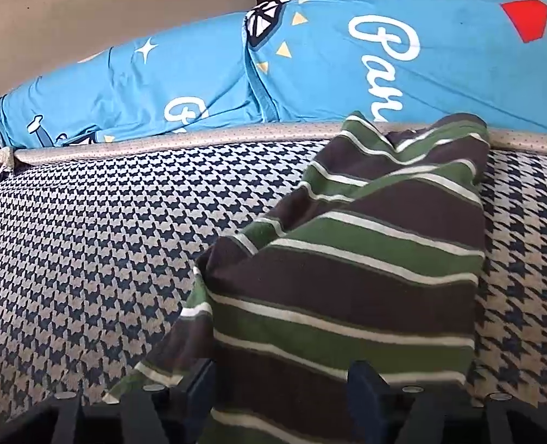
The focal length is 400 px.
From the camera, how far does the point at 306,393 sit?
19.0 centimetres

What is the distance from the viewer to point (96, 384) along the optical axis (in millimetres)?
233

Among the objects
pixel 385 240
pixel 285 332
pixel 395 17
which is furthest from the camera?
pixel 395 17

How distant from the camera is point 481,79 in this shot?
39.6 cm

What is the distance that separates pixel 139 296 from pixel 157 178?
0.215 metres

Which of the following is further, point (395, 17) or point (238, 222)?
point (395, 17)

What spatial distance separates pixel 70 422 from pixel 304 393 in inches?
5.64

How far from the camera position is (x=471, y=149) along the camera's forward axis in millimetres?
297

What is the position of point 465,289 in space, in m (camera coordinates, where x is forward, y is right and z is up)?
(0.226, 0.117, -0.039)

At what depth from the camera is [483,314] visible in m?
0.218

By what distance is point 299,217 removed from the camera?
0.301m

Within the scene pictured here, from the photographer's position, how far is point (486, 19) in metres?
0.372

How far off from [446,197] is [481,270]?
5.7cm

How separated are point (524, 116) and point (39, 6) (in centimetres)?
154.6

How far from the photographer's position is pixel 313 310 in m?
0.232

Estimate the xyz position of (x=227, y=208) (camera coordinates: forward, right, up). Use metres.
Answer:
(0.384, -0.044, 0.013)

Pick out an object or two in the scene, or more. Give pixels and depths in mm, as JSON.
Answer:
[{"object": "blue printed quilt", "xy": [439, 61], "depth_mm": 411}, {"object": "houndstooth cover", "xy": [32, 278], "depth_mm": 374}, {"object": "garment", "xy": [347, 278], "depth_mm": 244}]

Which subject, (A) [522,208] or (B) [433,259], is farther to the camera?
(A) [522,208]
